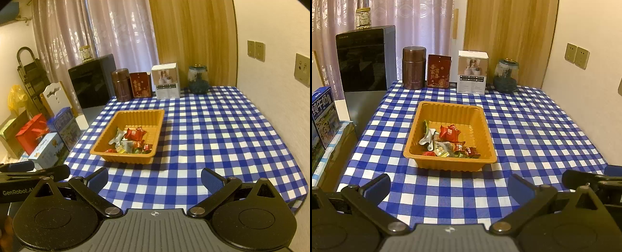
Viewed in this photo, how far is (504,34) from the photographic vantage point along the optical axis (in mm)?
839

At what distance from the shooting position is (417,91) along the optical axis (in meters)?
0.811

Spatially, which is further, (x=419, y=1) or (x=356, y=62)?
(x=419, y=1)

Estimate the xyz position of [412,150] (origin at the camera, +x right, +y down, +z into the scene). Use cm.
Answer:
(-13.1, 5.8, 41.7)

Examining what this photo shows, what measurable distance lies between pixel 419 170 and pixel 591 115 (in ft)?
2.358

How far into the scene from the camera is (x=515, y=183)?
126 mm

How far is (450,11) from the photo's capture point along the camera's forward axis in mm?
1424

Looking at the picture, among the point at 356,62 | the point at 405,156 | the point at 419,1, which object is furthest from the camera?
the point at 419,1

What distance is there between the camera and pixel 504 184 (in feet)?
1.414

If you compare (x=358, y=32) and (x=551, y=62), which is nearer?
(x=358, y=32)

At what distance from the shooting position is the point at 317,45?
1289mm

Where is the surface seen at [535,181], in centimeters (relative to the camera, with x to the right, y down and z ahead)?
(18.9, 14.7, 44.7)

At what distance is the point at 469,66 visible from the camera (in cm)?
78.0

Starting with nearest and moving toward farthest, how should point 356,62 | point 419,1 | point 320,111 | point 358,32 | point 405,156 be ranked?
point 405,156 < point 320,111 < point 358,32 < point 356,62 < point 419,1

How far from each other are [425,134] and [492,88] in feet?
1.808

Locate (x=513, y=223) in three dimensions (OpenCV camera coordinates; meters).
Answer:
(0.019, 0.038, 0.062)

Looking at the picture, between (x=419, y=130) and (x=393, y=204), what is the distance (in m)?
0.225

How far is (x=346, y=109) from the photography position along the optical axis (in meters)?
1.113

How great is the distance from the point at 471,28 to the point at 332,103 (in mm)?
875

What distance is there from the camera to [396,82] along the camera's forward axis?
87.2 centimetres

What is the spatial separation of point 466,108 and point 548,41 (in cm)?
69.6

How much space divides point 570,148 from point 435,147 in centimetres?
48.4
